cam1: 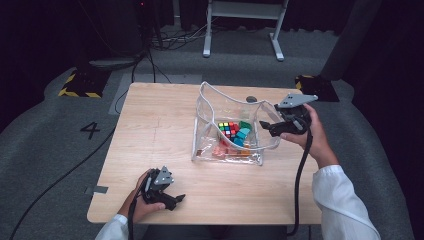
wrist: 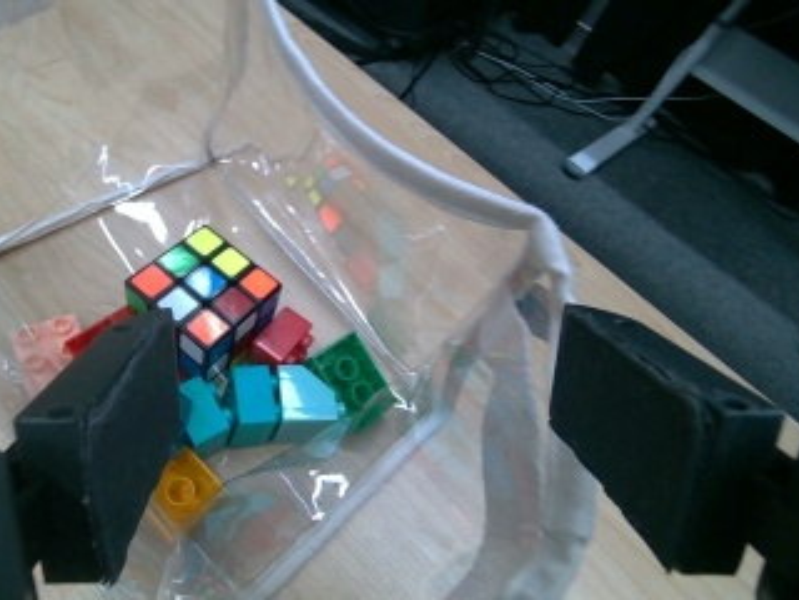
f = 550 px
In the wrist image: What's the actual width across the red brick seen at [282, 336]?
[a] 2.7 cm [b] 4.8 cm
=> a
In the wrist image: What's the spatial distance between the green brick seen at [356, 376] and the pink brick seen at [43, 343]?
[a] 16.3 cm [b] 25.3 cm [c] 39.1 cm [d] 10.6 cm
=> a
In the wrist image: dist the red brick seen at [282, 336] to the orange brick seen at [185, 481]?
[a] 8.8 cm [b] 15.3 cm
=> a
